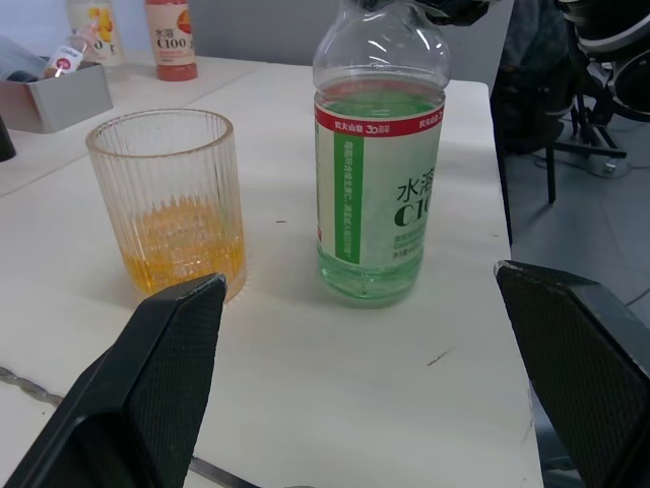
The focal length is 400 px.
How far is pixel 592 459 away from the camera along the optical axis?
0.219ft

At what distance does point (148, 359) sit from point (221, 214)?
148 millimetres

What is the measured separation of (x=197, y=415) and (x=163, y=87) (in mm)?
611

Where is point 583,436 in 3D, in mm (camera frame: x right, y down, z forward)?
(45, 34, 69)

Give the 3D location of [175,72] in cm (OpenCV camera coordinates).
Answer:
(-22.7, -26.0, 60.7)

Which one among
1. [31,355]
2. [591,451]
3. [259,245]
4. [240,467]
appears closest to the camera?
[591,451]

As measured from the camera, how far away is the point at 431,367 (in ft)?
0.637

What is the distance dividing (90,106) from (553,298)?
21.31 inches

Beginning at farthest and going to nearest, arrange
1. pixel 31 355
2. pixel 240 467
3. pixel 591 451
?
pixel 31 355 → pixel 240 467 → pixel 591 451

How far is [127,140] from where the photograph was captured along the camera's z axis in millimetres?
209

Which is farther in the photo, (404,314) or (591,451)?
(404,314)

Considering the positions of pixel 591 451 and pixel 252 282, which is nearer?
pixel 591 451

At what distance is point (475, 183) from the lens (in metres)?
0.360

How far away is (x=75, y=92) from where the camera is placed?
0.452 metres

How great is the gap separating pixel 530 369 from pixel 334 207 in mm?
123

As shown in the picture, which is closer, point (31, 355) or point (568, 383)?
point (568, 383)

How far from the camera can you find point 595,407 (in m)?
0.066

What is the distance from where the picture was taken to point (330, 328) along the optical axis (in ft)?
0.704

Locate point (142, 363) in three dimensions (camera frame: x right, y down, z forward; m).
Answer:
(-0.028, 0.018, 0.061)

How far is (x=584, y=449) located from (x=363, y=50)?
0.153 metres

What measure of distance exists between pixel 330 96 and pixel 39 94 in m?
0.393

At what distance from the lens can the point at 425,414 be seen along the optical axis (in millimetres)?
174

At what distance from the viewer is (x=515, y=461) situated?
0.157 m
